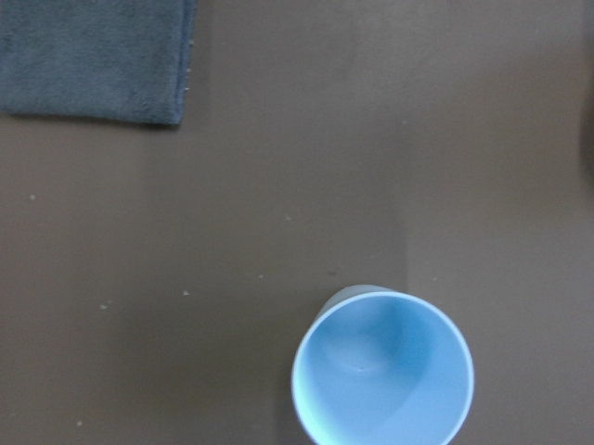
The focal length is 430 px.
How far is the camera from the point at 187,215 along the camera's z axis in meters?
0.271

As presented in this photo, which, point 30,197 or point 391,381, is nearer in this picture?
point 391,381

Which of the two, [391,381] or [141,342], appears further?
[141,342]

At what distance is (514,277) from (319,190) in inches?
5.12

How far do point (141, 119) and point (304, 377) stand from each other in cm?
17.9

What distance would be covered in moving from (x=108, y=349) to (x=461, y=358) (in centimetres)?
21.3

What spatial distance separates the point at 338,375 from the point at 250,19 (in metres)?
0.225

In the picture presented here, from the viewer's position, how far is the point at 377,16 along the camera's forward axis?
264 mm

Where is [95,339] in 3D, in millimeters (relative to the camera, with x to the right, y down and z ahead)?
(-130, 76, 275)

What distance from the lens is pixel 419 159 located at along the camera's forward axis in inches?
10.36

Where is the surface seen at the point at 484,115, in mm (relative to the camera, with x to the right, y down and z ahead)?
(113, -64, 261)

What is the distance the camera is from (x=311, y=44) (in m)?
0.266

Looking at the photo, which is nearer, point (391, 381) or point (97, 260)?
point (391, 381)

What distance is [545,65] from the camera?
0.849 ft

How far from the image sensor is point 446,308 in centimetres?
26.4

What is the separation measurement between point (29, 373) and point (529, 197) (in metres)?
0.335

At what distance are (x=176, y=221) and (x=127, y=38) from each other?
11.6cm

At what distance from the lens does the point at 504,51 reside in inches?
10.24

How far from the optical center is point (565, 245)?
0.851 ft

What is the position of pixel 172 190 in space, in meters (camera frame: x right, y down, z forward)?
(-0.080, -0.019, 0.271)

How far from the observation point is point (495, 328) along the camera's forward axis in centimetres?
26.2
